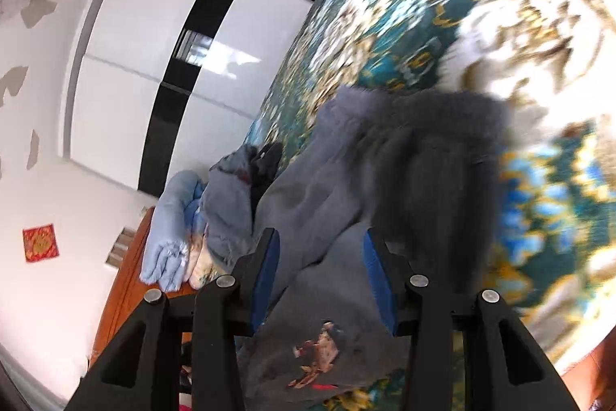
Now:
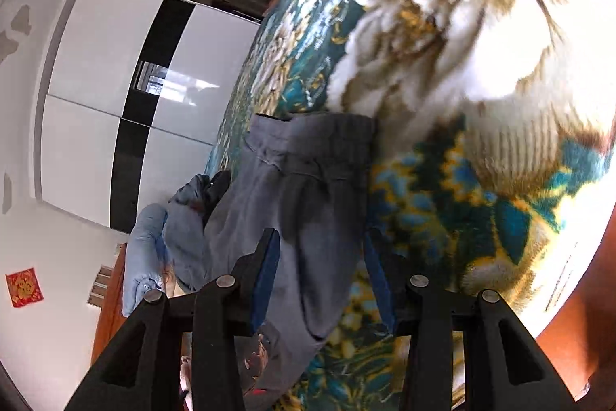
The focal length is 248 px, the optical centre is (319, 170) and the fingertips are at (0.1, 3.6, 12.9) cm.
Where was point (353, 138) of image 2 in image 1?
[491, 123]
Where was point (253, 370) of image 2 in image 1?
[304, 359]
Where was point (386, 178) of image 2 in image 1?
[521, 167]
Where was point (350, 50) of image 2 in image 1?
[465, 35]
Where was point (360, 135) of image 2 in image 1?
[498, 120]
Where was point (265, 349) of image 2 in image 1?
[331, 339]
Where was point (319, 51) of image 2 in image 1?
[417, 30]
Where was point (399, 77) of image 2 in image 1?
[527, 73]
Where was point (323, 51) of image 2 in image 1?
[424, 30]
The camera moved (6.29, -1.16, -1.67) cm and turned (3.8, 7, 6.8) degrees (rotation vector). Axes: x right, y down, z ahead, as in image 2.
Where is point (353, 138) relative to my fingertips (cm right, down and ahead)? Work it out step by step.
In image 1: (491, 123)
Lens distortion: too large to triangulate
Depth by eye ≈ 15.4 cm
Right of the camera = (x − centre x) × depth / focal length = (353 − 319) × 15.4 / 248 = 2.1 cm
Down from the camera = (y − centre y) × depth / focal length = (138 − 170) × 15.4 / 248 = -2.0 cm
Offset = (right, down, depth) − fingertips = (2.1, -2.0, 15.4) − (0.1, 3.6, 12.9) = (2.0, -5.6, 2.5) cm
Between the fingers? no
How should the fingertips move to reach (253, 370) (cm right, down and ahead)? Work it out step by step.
In image 1: (304, 359)
Lens distortion: too large to triangulate
Depth by eye ≈ 21.9 cm
Right of the camera ≈ -8.1 cm
Down from the camera ≈ 24.4 cm
Offset = (right, down, depth) − fingertips = (-8.1, 24.4, 21.9) − (0.1, 3.6, 12.9) = (-8.2, 20.8, 9.0) cm
Between the fingers? no
